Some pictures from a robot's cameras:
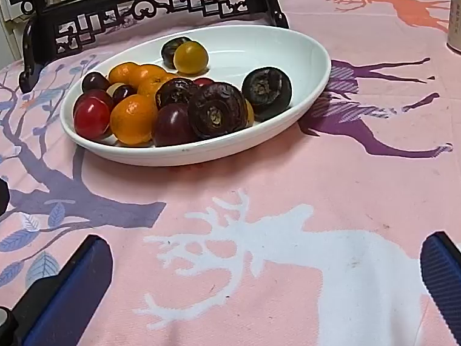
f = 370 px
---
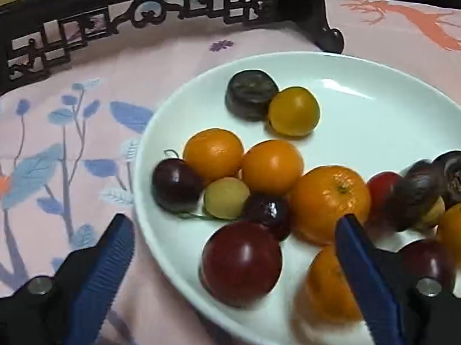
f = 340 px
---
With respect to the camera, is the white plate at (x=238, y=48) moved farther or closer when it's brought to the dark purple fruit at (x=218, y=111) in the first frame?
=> Closer.
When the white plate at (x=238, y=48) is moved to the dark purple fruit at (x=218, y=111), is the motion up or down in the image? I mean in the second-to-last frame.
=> Down.
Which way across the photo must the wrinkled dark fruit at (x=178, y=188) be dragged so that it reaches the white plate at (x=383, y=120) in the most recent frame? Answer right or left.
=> Right.
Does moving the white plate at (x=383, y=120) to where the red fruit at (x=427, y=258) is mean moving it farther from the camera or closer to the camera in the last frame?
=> Closer.
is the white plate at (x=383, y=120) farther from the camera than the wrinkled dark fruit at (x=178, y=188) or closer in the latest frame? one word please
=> Farther.
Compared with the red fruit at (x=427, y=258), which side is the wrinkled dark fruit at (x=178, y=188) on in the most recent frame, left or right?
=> Left.
